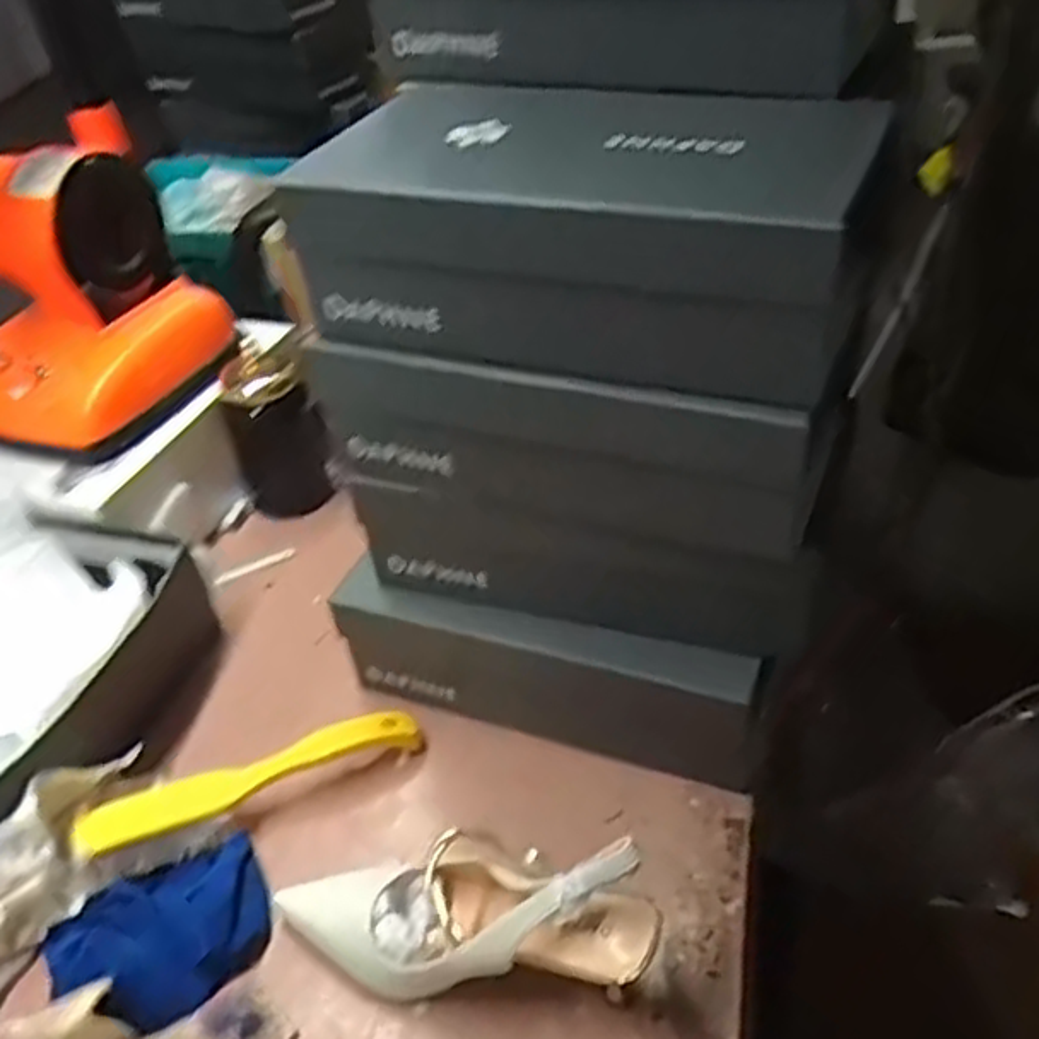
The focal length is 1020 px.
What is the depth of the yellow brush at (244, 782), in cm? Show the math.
Edges: (68, 839), (416, 724)
Actual span parallel to the image plane ≈ 24.1 cm
Span in pixels = √((416 − 68)² + (839 − 724)²) = 367 px
Depth = focal length × actual span ÷ span in pixels = 1020 × 24.1 ÷ 367 = 67.0 cm
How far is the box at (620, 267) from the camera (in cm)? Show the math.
Edges: (287, 233), (859, 256)
Actual span parallel to the image plane ≈ 31.4 cm
Span in pixels = √((859 − 287)² + (256 − 233)²) = 572 px
Depth = focal length × actual span ÷ span in pixels = 1020 × 31.4 ÷ 572 = 56.0 cm
